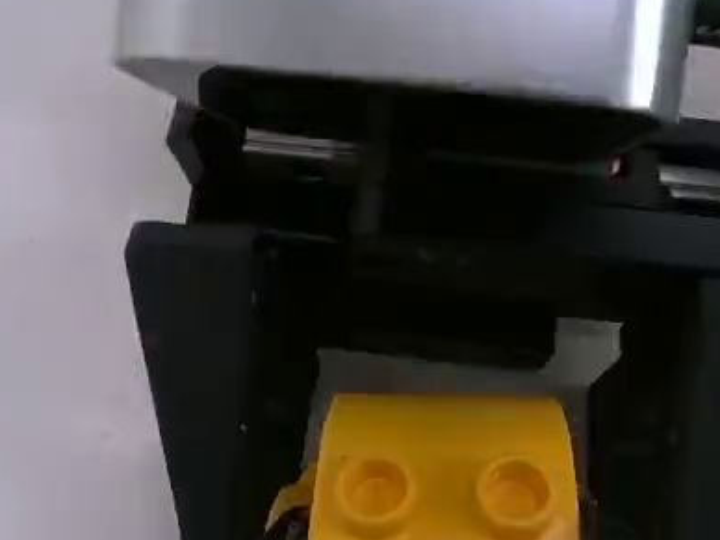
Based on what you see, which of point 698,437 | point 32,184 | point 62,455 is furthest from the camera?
point 32,184

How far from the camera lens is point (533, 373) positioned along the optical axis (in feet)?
0.55

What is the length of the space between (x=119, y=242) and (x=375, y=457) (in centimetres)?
13.4

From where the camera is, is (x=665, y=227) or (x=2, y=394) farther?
(x=2, y=394)

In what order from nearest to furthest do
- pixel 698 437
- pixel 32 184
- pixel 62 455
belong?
pixel 698 437, pixel 62 455, pixel 32 184

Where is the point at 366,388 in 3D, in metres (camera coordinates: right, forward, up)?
(0.002, 0.168, -0.028)

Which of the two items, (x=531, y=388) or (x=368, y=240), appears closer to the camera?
(x=368, y=240)

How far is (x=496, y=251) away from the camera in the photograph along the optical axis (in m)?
0.10

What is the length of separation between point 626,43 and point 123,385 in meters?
0.14

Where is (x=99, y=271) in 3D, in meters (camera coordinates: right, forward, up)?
(-0.067, 0.196, -0.001)

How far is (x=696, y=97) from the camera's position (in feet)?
0.78

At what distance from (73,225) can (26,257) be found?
1.4cm

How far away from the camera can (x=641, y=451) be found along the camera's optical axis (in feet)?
0.38

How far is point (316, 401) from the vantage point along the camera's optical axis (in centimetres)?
16.7

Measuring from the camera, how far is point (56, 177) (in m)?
0.22

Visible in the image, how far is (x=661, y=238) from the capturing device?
0.10 meters

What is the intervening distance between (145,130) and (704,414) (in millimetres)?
189

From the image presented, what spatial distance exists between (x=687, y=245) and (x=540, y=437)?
0.04 meters

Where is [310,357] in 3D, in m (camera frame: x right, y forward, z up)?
(-0.010, 0.153, -0.018)

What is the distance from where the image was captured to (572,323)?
0.18 meters

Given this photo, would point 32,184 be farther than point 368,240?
Yes

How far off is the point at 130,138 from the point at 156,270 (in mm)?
136

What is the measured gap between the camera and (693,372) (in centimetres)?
9.9
